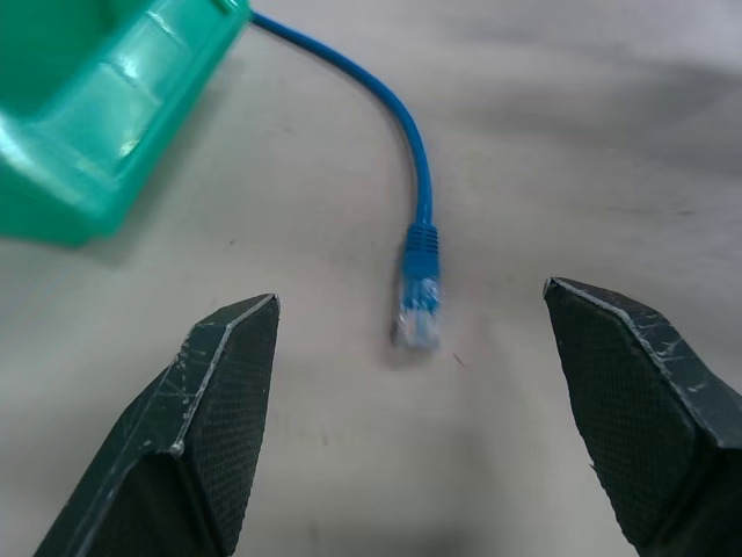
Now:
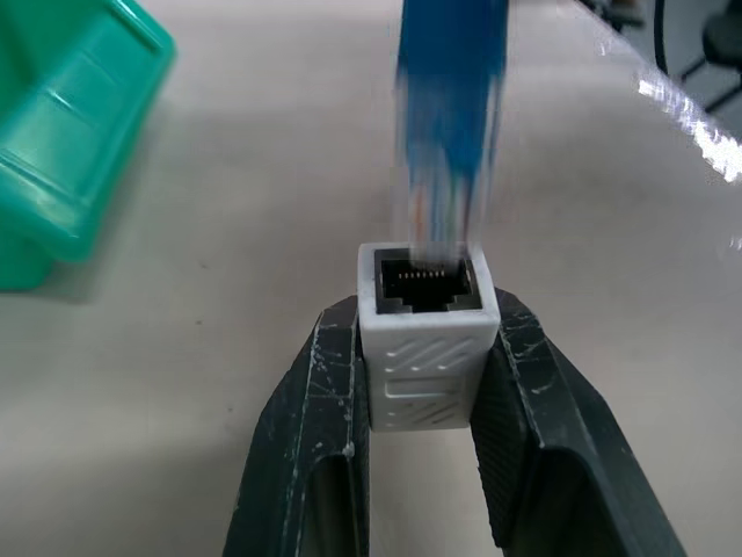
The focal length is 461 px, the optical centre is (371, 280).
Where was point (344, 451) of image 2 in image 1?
on the gripper
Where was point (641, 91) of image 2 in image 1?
out of view
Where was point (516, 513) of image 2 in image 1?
on the gripper
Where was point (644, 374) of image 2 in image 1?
hidden
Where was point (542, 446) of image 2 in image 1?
on the gripper
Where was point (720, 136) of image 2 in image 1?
out of view
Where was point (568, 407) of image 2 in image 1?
on the gripper
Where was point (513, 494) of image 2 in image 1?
on the gripper
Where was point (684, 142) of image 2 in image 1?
out of view
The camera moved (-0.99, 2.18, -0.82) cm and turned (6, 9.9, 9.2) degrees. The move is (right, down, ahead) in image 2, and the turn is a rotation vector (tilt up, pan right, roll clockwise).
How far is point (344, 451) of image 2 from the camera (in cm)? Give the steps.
In image 1: it moves with the camera, so can't triangulate
Depth ~ 5.7 cm
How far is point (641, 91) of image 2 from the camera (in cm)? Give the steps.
In image 1: out of view, so can't triangulate
Depth ~ 23.2 cm
